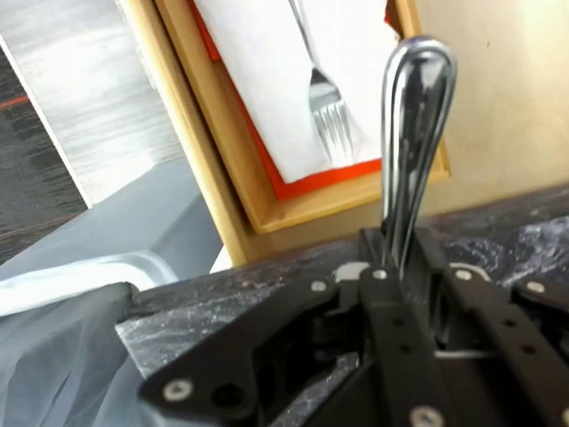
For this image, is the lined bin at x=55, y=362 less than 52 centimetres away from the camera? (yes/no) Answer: No.
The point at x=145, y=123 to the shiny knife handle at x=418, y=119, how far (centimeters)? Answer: I'd say 108.2 centimetres.
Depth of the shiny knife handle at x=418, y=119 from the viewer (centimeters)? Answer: Roughly 13.5 centimetres from the viewpoint.
